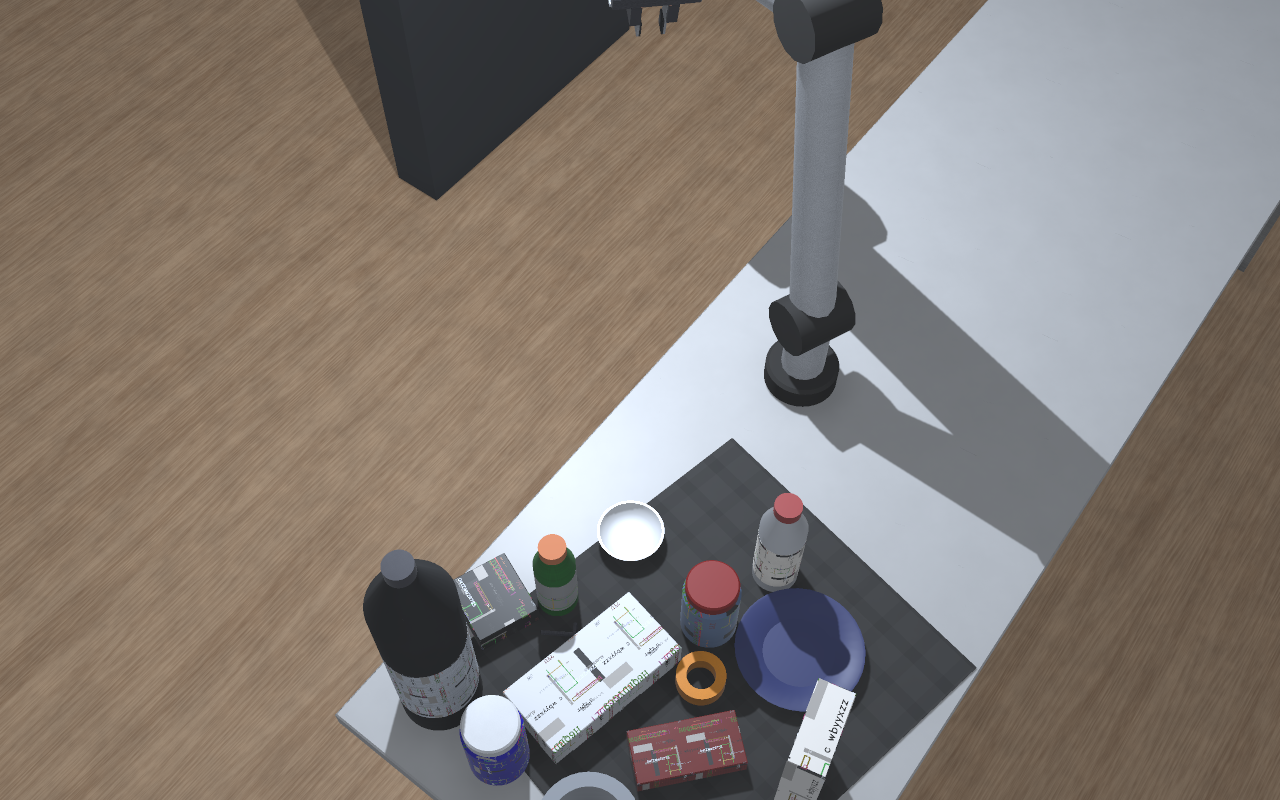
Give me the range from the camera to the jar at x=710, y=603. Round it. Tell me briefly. Around 1.3m.
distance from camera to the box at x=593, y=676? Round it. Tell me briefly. Around 1.3m.
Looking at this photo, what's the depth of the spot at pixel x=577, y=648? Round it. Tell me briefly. Depth: 1.4m.
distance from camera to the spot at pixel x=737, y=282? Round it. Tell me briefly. Depth: 1.7m.
